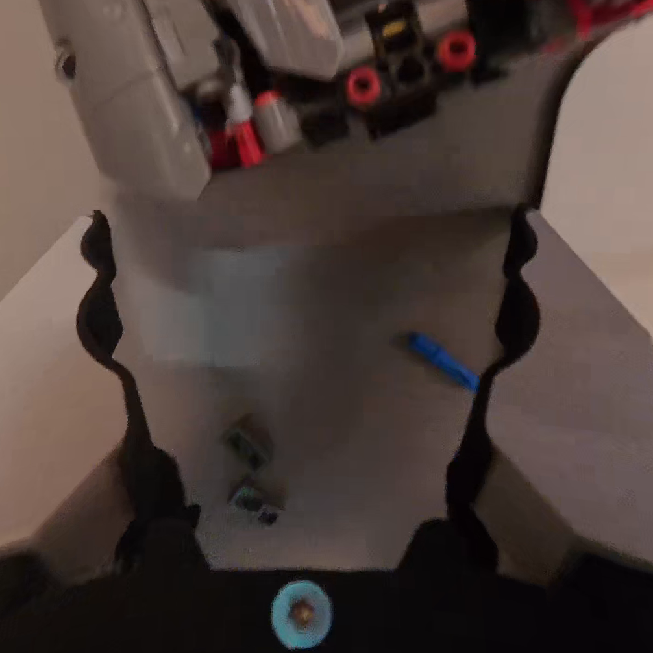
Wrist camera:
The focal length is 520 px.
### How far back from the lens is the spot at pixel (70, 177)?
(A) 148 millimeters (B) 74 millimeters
A

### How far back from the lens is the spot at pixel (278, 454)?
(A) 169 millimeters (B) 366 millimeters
A

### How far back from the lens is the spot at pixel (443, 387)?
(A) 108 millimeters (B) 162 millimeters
B

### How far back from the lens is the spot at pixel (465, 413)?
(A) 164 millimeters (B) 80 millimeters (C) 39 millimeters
A

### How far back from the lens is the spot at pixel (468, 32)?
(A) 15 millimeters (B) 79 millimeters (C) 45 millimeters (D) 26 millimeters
B

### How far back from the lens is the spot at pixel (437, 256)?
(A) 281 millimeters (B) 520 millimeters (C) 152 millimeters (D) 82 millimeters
C

